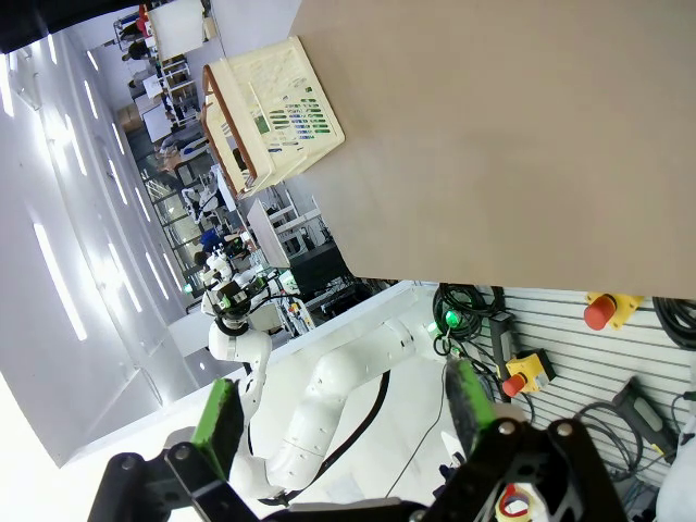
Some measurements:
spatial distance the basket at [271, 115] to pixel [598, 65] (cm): 56
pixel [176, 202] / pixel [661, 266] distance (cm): 652
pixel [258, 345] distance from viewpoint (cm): 104
